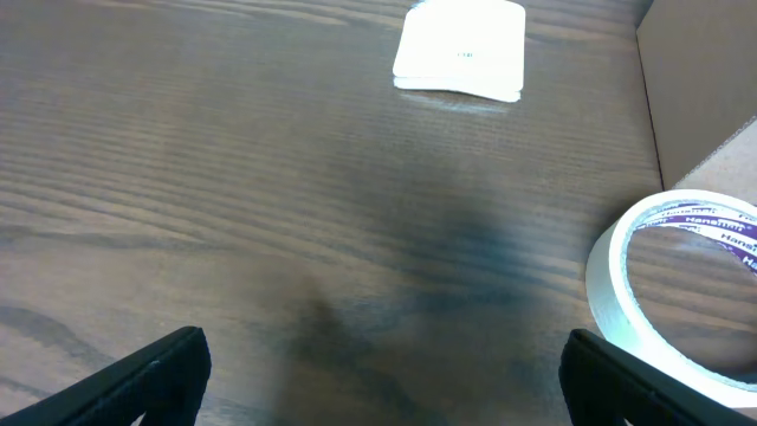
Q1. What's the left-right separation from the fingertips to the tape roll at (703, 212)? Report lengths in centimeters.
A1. 15 centimeters right

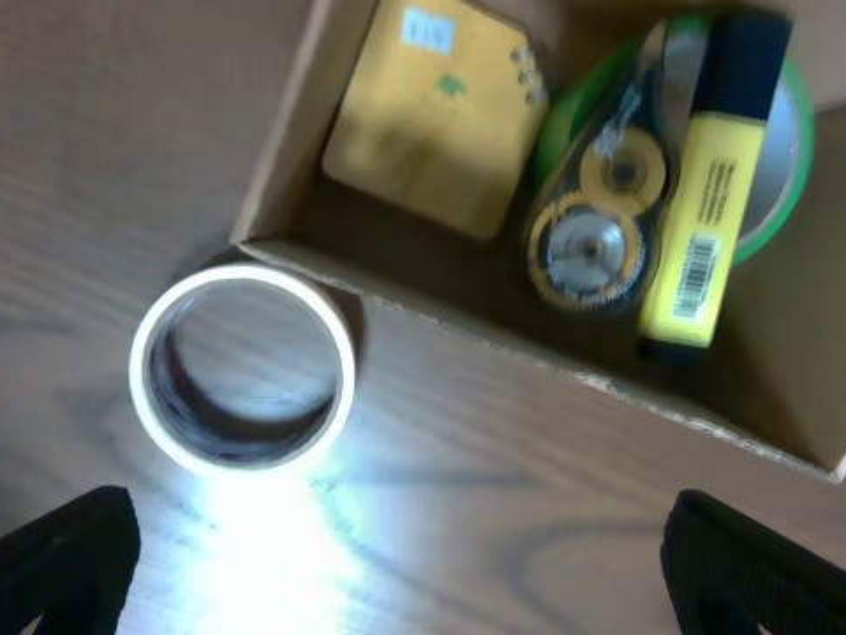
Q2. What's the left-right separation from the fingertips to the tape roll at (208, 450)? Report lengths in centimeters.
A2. 8 centimeters left

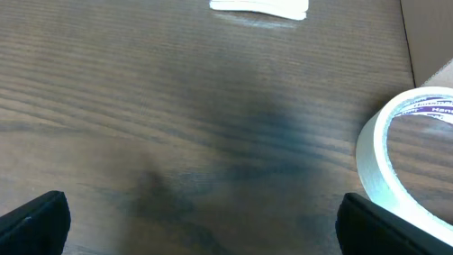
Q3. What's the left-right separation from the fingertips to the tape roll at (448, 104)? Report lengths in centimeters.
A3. 15 centimeters right

